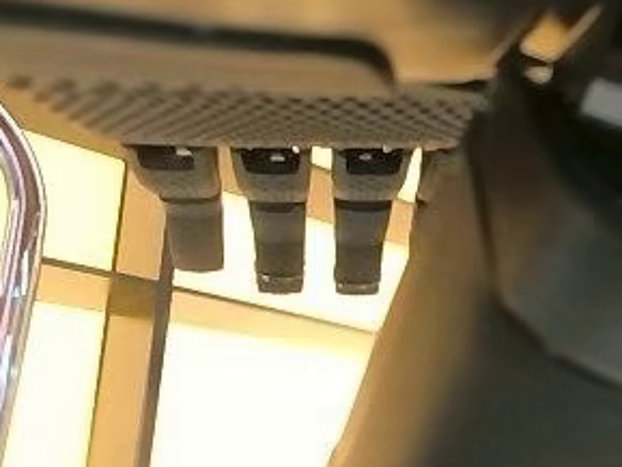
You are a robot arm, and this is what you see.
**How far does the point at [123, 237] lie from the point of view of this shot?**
582 millimeters.

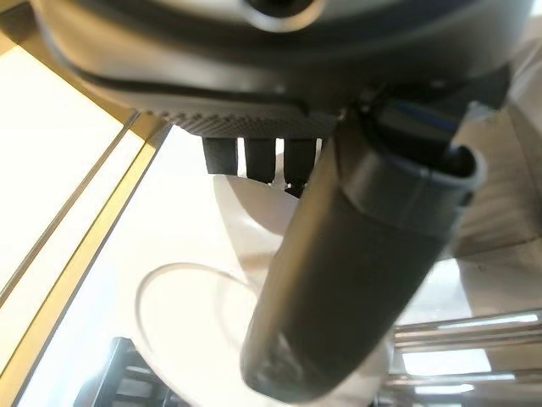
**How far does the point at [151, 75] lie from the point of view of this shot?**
51 millimeters.

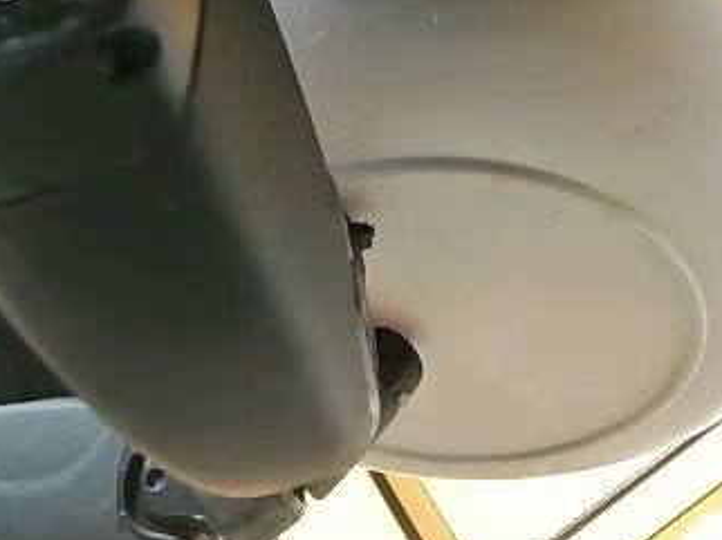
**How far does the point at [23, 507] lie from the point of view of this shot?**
156 millimeters.

